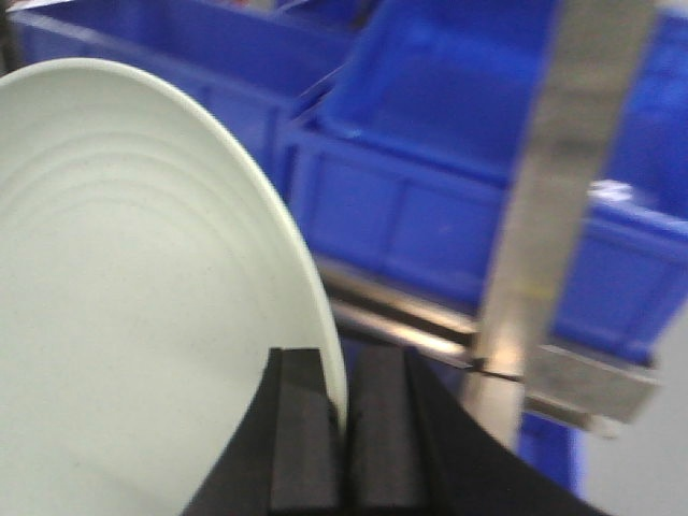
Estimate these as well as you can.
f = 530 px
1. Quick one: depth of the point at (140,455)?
16 cm
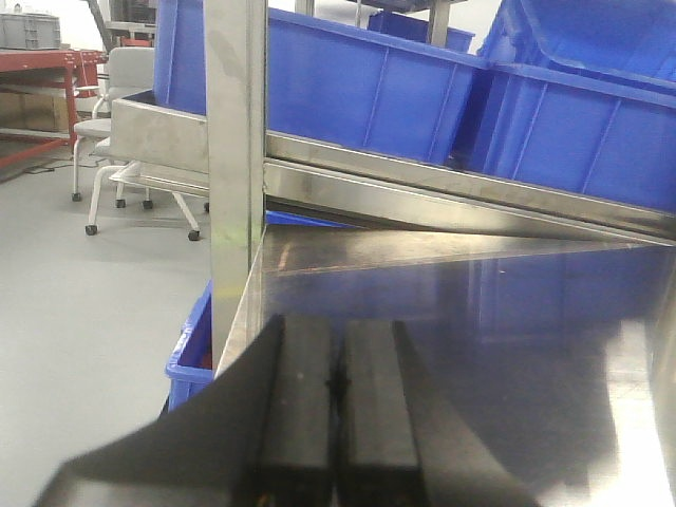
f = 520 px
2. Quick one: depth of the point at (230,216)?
63 cm
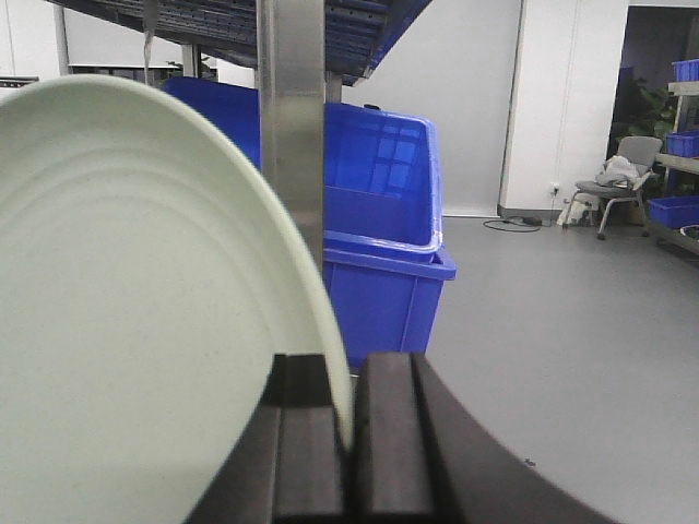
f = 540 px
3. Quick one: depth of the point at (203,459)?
16 cm
